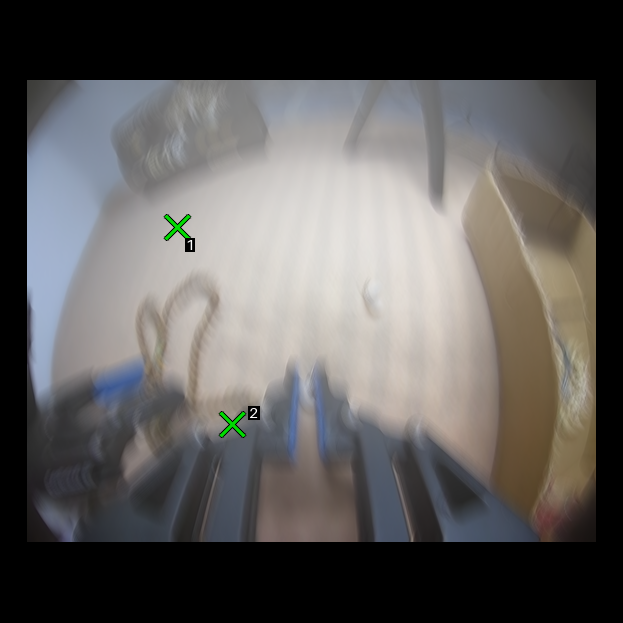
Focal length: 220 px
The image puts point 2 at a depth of 12 centimetres.
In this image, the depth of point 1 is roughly 20 centimetres.
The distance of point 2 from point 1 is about 21 centimetres.
